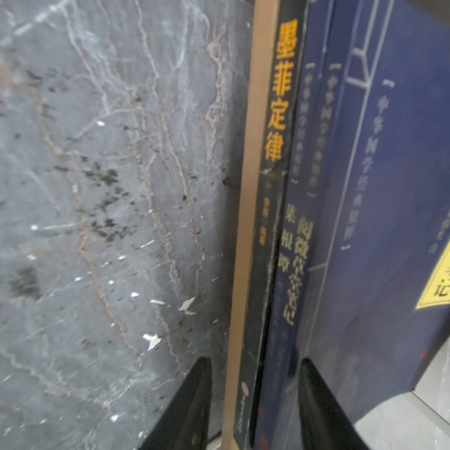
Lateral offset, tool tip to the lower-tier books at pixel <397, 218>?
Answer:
It's 56 mm right.
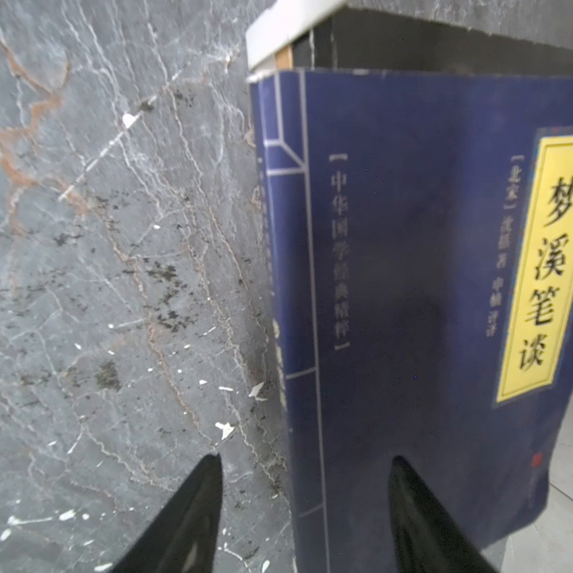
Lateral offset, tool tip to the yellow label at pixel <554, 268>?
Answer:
It's 94 mm right.
